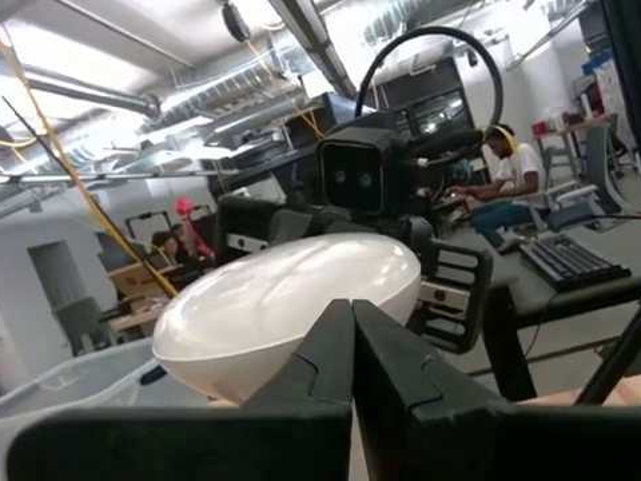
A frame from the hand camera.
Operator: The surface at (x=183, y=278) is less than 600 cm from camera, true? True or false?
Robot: True.
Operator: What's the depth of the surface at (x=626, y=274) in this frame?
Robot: The surface at (x=626, y=274) lies at roughly 100.3 cm from the camera.
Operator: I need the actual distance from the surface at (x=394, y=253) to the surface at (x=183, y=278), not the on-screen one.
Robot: The distance separating the surface at (x=394, y=253) and the surface at (x=183, y=278) is roughly 269.5 cm.
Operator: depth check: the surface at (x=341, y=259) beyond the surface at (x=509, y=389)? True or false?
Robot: False.
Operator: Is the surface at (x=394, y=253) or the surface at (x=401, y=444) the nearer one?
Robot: In this photo, of the surface at (x=394, y=253) and the surface at (x=401, y=444), the one closer to the camera is the surface at (x=401, y=444).
